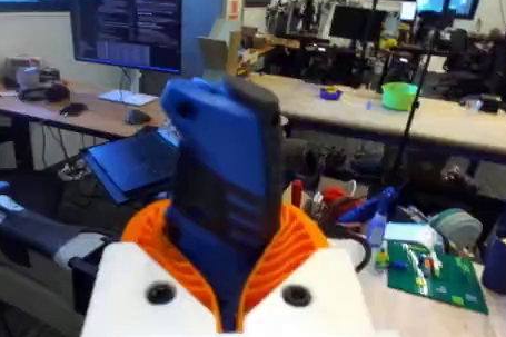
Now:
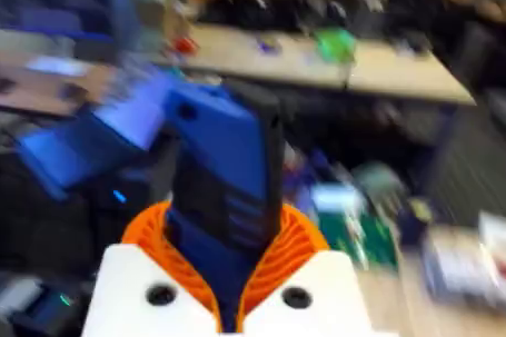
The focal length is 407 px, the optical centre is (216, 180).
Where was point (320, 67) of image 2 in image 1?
[381, 113]
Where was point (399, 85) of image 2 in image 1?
[468, 135]
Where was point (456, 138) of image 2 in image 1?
out of view
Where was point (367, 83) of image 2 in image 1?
[432, 133]
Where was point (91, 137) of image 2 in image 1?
[153, 151]
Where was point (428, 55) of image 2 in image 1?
[499, 110]
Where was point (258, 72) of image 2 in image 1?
[318, 114]
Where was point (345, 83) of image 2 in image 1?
[406, 129]
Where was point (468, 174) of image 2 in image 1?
out of view
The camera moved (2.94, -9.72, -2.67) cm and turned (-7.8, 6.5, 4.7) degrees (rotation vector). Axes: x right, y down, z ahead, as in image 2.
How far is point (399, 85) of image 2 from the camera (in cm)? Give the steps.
In image 1: (468, 135)
Lens distortion: small
Corrected for the turn = (468, 135) rotated by (7.8, -6.5, -4.7) degrees = (407, 64)
Disparity in y = 64 - 85 = -21 px
Pixels from centre = 64 - 180 = -116 px
Depth = (focal length * move down - pixels from centre * move ahead) / disparity = (407 * (-9.72) - (-116) * (-2.67)) / (-21) = (-3956.04 - 309.72) / (-21) = -4265.76 / (-21) = 203.1 cm
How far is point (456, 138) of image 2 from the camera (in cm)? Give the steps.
In image 1: out of view, so can't triangulate
Depth ~ 321.7 cm
